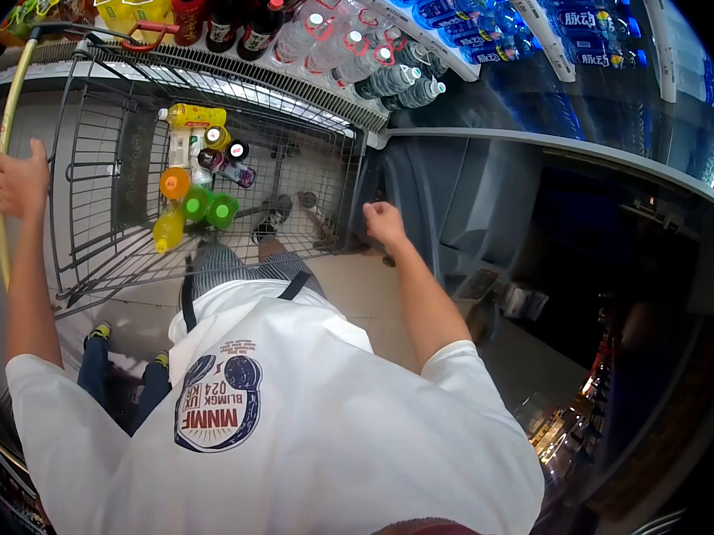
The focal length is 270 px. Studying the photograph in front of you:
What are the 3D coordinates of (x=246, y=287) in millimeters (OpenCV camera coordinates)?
(-196, 36, 462)

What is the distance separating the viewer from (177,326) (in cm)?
40.1

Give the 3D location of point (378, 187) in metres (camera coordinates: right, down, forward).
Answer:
(0.082, -0.293, 0.977)

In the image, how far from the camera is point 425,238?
2.617 feet

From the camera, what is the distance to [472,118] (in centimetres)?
69.8

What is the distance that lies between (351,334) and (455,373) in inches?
6.95

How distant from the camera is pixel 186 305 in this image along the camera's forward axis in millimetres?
427

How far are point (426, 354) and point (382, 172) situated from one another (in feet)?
2.44

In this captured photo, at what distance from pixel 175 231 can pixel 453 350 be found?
0.67m

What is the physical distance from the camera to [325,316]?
425 millimetres

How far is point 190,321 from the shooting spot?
40.3 cm

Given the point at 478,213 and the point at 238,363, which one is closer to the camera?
the point at 238,363

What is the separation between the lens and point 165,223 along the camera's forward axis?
552 mm

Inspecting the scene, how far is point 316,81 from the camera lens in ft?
2.40

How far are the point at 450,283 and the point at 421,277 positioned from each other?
35.7cm

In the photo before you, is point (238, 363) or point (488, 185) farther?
point (488, 185)

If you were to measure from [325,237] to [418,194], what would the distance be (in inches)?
23.68

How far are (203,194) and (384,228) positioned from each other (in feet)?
1.53

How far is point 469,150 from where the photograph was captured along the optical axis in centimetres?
73.0

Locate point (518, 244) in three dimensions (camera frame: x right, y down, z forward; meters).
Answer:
(0.575, -0.079, 0.851)
